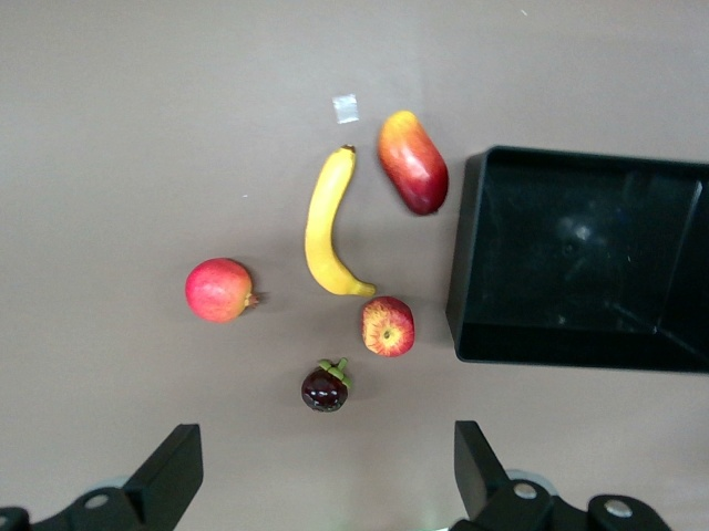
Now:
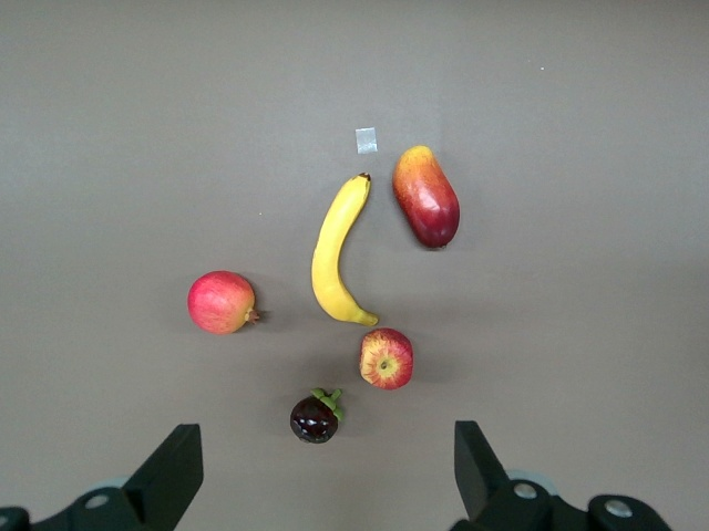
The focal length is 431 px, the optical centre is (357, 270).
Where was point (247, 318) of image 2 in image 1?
[247, 303]
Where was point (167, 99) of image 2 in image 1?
[129, 83]
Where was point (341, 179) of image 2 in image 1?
[325, 152]
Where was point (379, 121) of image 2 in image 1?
[357, 86]
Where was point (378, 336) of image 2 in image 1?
[378, 308]
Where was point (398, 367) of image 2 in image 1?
[400, 335]
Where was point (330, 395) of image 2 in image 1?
[337, 365]
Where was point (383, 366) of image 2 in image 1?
[386, 336]
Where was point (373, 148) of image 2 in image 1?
[354, 116]
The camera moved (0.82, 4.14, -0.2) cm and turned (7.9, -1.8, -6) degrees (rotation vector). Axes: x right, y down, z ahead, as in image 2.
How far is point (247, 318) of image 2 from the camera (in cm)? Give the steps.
Match in image 1: (247, 303)
Lens distortion: small
Corrected for the turn = (247, 303) rotated by (-7.9, 1.8, 6) degrees = (253, 352)
Shift in y = 352 - 318 = 34 px
Pixels from centre = 352 - 270 = 82 px
Depth = (focal length * move down - pixels from centre * move ahead) / shift = (431 * 4.14 - 82 * (-0.2)) / 34 = (1784.34 - (-16.4)) / 34 = 1800.74 / 34 = 53.0 cm
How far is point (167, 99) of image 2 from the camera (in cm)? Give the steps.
Match in image 1: (129, 83)
Lens distortion: small
Corrected for the turn = (129, 83) rotated by (-7.9, 1.8, 6) degrees = (173, 132)
Shift in y = 132 - 99 = 33 px
Pixels from centre = 132 - 270 = -138 px
Depth = (focal length * move down - pixels from centre * move ahead) / shift = (431 * 4.14 - (-138) * (-0.2)) / 33 = (1784.34 - 27.6) / 33 = 1756.74 / 33 = 53.2 cm
